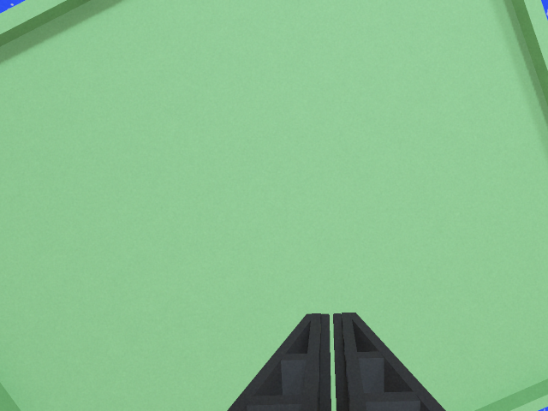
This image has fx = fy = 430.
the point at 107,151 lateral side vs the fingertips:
Left
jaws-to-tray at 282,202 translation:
21 mm left / 17 mm up / 85 mm forward
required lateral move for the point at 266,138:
Left
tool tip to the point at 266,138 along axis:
84 mm
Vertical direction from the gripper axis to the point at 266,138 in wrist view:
Up
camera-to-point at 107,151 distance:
186 mm
